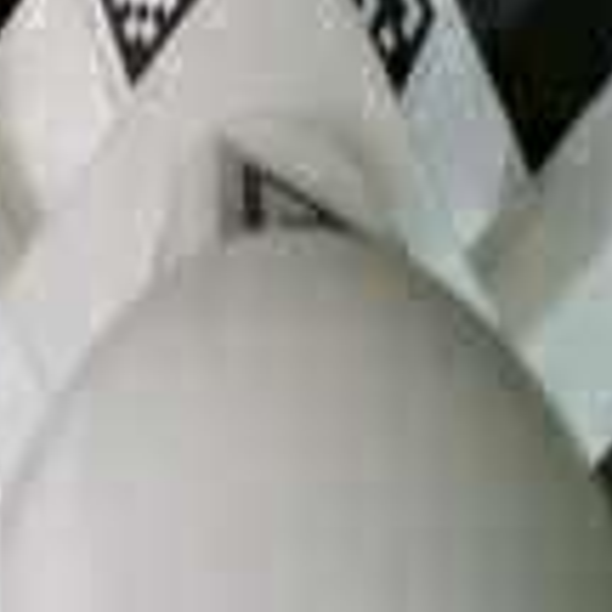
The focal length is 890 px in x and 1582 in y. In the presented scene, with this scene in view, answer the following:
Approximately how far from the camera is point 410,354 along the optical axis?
7.2 cm

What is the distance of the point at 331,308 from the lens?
0.234 feet

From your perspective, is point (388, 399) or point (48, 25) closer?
point (388, 399)

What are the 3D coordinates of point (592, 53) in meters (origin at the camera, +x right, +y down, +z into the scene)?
(0.061, -0.031, 0.201)

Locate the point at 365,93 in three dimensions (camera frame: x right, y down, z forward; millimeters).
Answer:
(9, -17, 131)

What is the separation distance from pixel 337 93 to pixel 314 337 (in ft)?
0.205

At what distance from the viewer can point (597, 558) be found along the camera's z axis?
0.244 feet

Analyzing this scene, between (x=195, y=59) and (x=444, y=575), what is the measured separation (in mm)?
73

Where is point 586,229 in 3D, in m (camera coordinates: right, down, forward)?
(0.054, -0.009, 0.185)

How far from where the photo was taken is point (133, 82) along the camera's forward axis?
16.9cm

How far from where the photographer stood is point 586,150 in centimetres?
19.8

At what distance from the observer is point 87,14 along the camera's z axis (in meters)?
0.173

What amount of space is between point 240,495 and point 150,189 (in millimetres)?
70

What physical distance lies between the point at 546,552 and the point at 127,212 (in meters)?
0.077

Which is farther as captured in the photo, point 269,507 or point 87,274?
point 87,274

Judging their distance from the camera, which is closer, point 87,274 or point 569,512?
point 569,512

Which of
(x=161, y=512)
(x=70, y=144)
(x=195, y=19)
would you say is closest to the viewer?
(x=161, y=512)

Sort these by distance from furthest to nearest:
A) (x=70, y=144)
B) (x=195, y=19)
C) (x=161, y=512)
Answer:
(x=70, y=144), (x=195, y=19), (x=161, y=512)

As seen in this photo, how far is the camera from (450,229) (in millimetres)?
138

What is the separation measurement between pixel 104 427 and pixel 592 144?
154 millimetres

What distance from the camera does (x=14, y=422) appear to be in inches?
6.81

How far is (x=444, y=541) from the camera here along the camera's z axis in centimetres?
6.7
